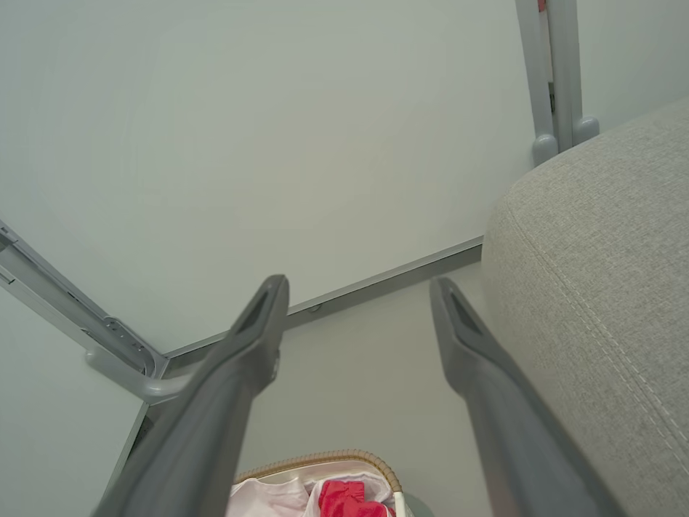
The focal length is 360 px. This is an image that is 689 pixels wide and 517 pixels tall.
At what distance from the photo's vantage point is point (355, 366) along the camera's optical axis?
71.0 cm

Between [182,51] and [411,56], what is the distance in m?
0.337

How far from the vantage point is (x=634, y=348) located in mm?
205

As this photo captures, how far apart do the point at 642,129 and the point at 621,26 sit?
1.070 ft

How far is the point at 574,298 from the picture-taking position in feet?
0.832

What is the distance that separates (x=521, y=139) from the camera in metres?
0.608

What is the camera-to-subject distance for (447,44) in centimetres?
52.1

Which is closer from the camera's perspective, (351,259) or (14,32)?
(14,32)

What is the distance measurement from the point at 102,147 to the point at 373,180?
1.517 feet

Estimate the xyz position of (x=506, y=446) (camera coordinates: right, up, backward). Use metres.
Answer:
(0.029, -0.034, -0.063)

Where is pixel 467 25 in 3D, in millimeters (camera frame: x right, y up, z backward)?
(179, 339, -506)

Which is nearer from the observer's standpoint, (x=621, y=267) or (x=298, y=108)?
(x=621, y=267)

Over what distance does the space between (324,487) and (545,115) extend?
0.646 meters

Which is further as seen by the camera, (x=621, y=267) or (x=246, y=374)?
(x=621, y=267)

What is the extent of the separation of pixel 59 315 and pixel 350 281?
0.575 meters

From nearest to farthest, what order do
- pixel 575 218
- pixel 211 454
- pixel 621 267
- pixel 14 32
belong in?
pixel 211 454, pixel 621 267, pixel 575 218, pixel 14 32

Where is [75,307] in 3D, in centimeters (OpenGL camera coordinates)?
(-57.4, -10.6, -75.0)

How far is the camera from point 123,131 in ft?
1.877

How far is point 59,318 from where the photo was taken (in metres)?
0.669

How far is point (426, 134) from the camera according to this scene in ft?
1.961

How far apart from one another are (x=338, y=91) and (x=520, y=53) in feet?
0.933

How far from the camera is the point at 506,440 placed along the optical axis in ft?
0.210

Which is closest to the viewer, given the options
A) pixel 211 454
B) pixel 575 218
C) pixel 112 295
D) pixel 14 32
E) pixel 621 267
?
pixel 211 454
